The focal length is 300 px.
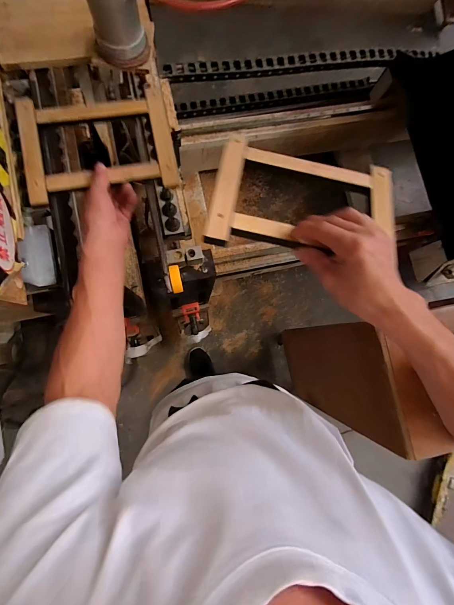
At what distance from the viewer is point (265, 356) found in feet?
5.022

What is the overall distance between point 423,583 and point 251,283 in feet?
4.777

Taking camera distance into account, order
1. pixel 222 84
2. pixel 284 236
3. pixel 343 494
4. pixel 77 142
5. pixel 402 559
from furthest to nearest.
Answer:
pixel 222 84
pixel 77 142
pixel 284 236
pixel 343 494
pixel 402 559

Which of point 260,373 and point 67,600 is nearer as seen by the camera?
point 67,600

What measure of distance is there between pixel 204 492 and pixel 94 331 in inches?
10.19

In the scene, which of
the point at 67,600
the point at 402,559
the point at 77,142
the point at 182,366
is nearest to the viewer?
the point at 67,600

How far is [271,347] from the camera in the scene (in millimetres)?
1539

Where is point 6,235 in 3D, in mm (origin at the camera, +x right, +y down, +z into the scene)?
(-271, -82, 366)

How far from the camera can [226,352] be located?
1.520 m

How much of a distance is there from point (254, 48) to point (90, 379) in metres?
2.038

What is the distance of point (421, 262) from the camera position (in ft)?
5.107

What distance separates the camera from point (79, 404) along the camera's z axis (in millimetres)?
326

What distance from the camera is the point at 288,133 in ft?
4.774

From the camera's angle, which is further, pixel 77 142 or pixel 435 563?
pixel 77 142

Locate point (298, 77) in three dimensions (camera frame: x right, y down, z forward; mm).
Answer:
(383, -1199, 1583)

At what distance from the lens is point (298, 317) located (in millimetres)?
1640

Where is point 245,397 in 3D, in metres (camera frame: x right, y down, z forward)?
(0.028, 0.141, 0.442)

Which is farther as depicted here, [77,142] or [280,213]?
[280,213]

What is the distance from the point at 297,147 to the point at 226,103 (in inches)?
17.54

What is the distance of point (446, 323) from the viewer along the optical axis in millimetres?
707

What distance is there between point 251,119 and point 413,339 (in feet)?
4.496

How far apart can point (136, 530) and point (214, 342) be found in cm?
133.3

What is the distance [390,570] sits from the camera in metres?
0.176
